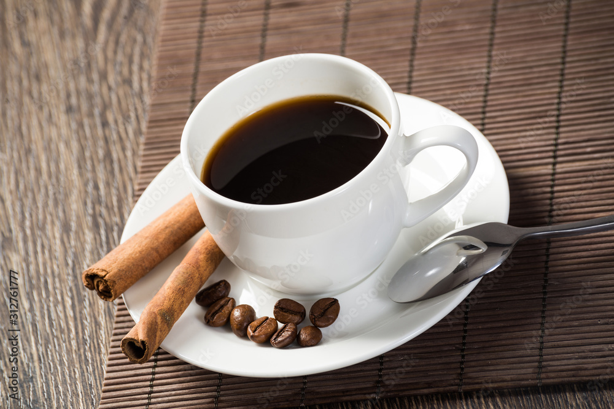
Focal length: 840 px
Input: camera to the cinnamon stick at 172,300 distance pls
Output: 13.1 inches.
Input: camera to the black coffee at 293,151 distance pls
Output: 14.0 inches.
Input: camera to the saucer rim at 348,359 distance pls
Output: 12.1 inches.
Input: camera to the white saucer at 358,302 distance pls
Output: 13.3 inches.
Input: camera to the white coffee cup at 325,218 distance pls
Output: 12.0 inches.
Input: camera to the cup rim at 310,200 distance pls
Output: 11.8 inches.
